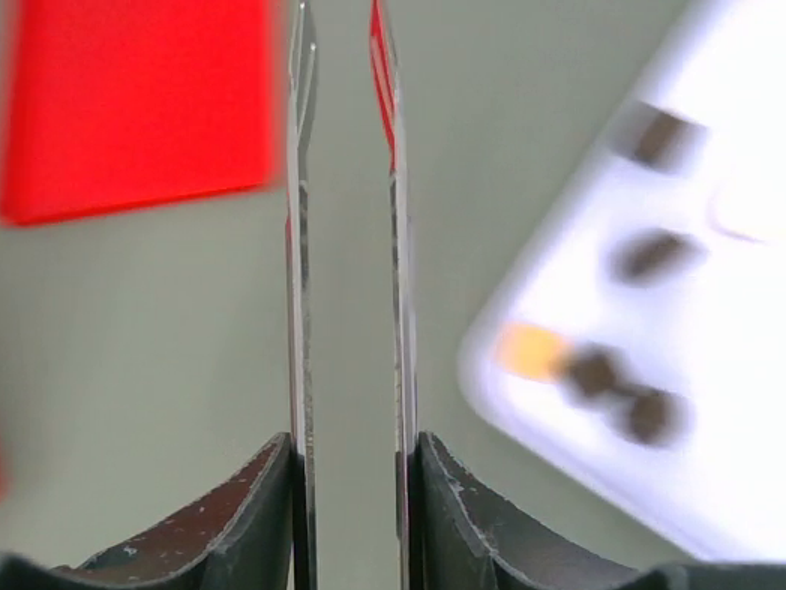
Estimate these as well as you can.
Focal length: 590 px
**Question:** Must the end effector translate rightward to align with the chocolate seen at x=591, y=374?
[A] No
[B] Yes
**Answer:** B

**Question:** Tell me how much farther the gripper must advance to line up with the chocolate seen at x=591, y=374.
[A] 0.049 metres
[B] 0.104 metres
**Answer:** B

